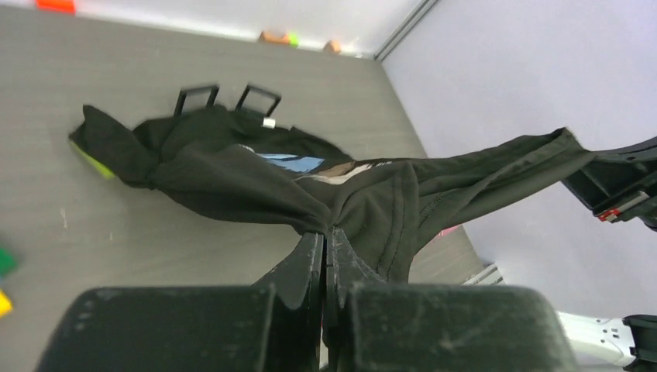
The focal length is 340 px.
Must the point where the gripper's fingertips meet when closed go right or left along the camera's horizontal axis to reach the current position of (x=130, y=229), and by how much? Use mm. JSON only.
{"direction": "left", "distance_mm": 285}

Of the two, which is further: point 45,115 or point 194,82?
point 194,82

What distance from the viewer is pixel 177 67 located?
64.9 cm

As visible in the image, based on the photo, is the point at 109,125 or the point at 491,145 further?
the point at 491,145

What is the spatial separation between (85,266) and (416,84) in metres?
0.928

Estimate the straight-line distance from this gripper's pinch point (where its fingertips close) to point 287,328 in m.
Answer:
0.100

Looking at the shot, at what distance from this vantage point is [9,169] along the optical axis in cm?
43.7

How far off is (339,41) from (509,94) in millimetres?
481

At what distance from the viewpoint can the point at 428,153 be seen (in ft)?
3.346

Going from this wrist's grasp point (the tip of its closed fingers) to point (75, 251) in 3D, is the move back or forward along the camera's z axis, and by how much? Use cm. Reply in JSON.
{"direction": "forward", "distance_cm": 28.8}

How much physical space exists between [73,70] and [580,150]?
2.399ft

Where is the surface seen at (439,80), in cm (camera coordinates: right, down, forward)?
(32.0, -30.5, 96.1)

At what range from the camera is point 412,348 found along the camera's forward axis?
30 mm

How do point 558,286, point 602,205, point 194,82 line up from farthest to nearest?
point 558,286 > point 194,82 > point 602,205

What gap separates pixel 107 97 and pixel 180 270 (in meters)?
0.314

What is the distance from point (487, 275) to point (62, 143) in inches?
37.93

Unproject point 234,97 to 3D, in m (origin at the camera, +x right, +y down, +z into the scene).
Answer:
(-0.196, -0.186, 0.694)

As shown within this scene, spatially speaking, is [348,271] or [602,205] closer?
[348,271]

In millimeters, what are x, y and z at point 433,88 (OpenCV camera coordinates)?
(308, -288, 980)

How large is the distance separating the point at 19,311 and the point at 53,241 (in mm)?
86

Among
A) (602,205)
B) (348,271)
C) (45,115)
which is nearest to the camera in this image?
(348,271)

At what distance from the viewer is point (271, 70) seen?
31.06 inches

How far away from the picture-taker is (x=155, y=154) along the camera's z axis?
507 millimetres

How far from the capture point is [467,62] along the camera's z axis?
2.934 feet

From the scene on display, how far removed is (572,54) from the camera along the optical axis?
28.48 inches

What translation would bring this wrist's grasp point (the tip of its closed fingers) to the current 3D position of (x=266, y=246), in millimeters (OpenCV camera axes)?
(-106, 85, 438)

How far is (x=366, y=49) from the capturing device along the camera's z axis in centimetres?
105.5
